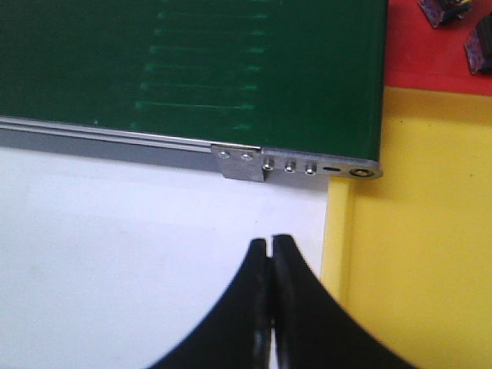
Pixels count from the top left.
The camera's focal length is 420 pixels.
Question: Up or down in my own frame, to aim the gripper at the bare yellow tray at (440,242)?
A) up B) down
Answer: B)

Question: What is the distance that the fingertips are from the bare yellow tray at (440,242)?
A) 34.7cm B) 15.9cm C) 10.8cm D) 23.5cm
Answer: D)

